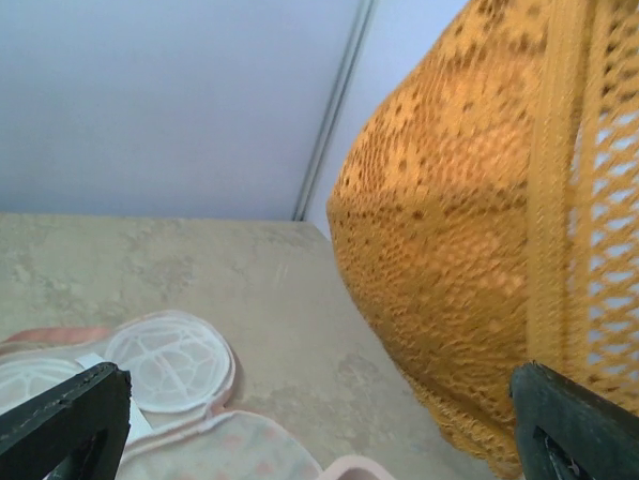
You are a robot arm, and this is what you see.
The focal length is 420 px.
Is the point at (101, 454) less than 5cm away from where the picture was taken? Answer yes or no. No.
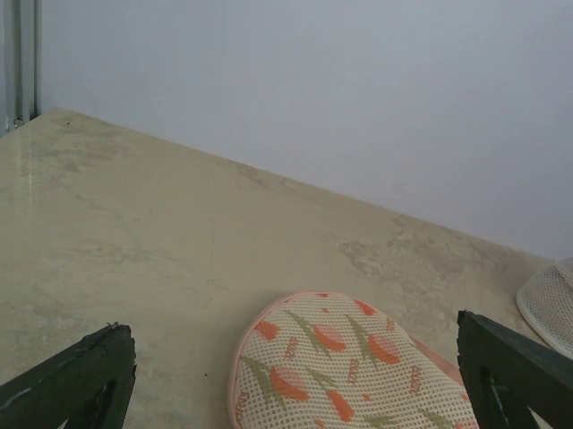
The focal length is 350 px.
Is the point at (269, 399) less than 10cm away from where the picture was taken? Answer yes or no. No.
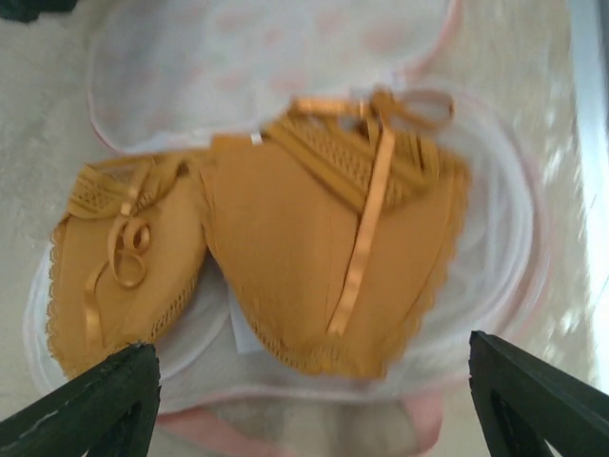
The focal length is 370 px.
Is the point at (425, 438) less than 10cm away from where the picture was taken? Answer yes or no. No.
